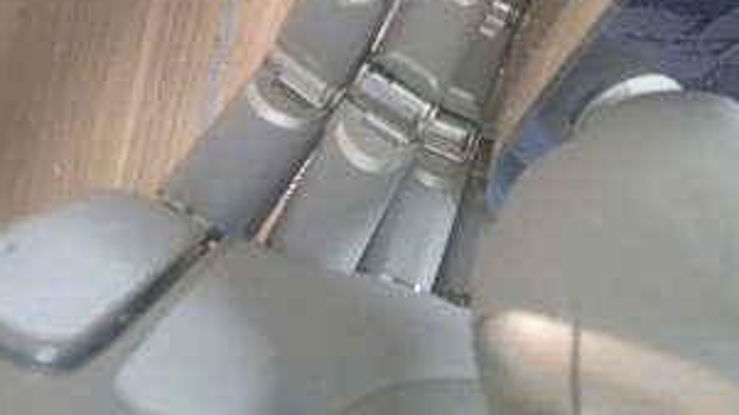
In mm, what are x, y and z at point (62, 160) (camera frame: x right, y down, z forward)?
(-135, -21, 270)

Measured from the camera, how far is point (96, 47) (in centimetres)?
26.4

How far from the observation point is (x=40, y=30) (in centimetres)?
22.8

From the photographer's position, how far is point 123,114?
301 mm

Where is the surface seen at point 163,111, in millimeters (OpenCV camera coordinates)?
(-117, -54, 338)

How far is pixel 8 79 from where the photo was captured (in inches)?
8.83

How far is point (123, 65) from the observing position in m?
0.286

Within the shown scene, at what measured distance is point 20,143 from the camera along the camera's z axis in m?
0.242

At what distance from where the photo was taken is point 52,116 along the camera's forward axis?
0.831 feet

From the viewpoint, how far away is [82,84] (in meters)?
0.263

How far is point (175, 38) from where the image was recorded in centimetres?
32.4

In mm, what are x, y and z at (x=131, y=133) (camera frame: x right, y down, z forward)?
(-125, -39, 316)
